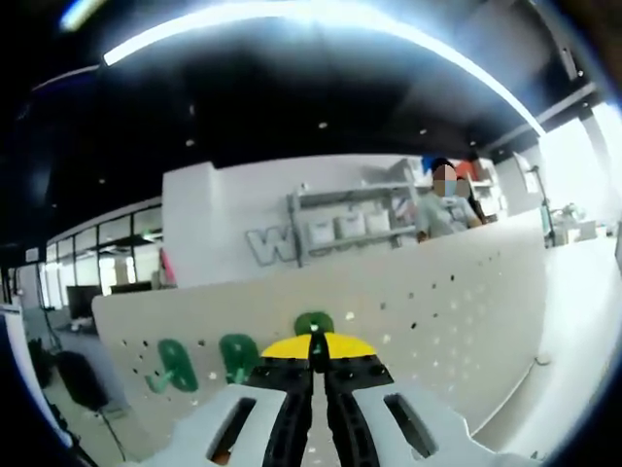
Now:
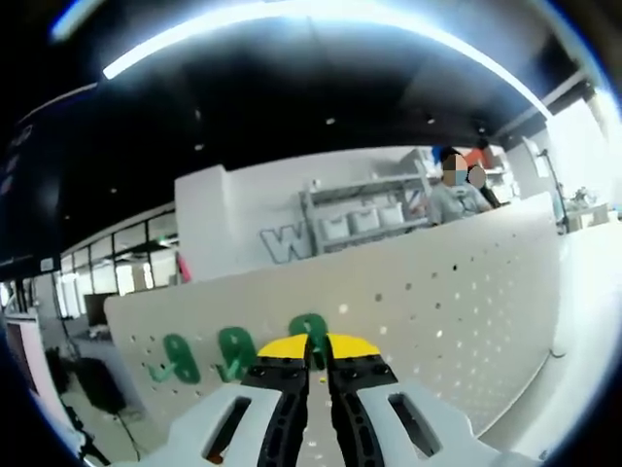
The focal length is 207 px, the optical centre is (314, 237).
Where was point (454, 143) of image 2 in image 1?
[444, 154]
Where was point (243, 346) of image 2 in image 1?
[247, 354]
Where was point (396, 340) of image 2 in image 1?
[395, 346]
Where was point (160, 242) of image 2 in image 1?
[145, 237]
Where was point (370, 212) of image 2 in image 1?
[357, 218]
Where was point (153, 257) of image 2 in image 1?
[136, 251]
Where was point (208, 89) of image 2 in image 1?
[205, 84]
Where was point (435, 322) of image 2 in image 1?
[433, 330]
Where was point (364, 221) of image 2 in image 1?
[350, 226]
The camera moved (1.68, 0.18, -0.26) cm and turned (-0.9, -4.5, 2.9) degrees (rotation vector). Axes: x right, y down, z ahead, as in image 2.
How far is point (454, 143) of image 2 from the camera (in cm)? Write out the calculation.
Same point in image 1: (444, 154)
Lens distortion: too large to triangulate
Depth ≈ 287.5 cm
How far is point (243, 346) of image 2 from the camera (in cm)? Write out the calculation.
Same point in image 1: (247, 354)
Lens distortion: too large to triangulate
Depth ≈ 12.2 cm
